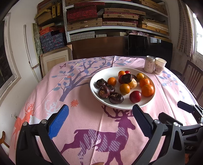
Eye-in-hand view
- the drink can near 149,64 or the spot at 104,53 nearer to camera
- Pretty sure it's the drink can near 149,64.
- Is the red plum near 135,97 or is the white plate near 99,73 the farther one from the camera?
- The white plate.
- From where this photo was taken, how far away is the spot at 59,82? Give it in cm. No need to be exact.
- About 38cm.
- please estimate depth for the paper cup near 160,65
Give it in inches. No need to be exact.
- Somewhere near 13in.
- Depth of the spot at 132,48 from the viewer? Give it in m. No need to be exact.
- It's roughly 1.00m from the lens.
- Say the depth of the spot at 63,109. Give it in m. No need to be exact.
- 0.09m from the camera.
